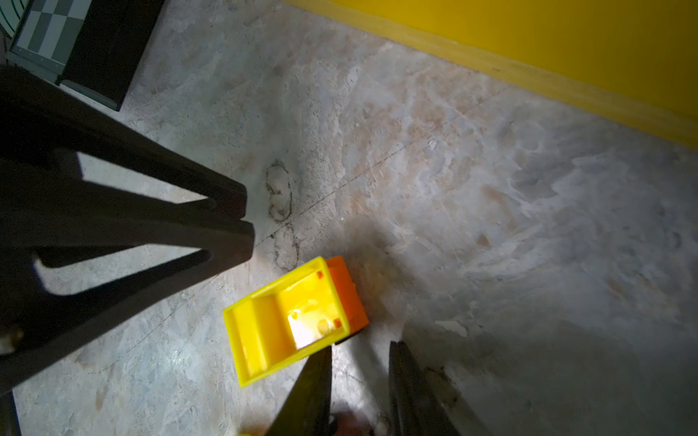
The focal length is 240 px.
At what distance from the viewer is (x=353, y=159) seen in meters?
0.12

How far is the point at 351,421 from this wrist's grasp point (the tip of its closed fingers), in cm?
2.8

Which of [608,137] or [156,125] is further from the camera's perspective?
[156,125]

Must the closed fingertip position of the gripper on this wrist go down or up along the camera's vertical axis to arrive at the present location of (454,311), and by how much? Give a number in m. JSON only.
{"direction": "up", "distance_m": 0.017}

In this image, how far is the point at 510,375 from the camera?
8.3 centimetres

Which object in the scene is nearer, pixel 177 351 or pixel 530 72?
pixel 530 72

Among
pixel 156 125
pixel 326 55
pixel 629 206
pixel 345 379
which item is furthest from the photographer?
pixel 156 125

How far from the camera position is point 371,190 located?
11.0 cm

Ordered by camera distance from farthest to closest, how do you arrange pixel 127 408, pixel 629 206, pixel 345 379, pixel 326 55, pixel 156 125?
pixel 156 125 > pixel 127 408 > pixel 326 55 > pixel 345 379 > pixel 629 206

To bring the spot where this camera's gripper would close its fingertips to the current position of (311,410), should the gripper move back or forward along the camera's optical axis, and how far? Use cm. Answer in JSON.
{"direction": "back", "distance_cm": 3.2}

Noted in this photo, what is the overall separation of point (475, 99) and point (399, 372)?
98 millimetres

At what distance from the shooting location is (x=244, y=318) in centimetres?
10.6

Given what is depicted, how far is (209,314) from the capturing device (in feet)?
0.45

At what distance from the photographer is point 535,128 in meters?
0.09

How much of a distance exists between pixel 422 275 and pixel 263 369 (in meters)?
0.07

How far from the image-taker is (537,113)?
0.294 feet

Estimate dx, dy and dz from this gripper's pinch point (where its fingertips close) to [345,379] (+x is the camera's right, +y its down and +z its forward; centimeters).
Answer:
(-0.4, 1.4, 0.8)

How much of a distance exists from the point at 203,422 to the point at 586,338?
0.17 metres

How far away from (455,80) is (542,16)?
0.102ft

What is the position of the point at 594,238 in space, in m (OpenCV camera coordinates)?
(0.078, 0.007, 0.079)

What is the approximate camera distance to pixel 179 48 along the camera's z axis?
0.18m

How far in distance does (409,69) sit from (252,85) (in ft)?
0.32

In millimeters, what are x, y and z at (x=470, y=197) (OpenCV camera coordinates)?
(45, -6, 95)

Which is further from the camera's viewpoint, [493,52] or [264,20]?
[264,20]

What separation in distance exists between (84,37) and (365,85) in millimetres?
231

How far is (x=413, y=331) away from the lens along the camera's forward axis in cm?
9.6

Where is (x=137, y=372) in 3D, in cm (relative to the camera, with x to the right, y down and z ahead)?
(-13.7, 9.3, 15.4)
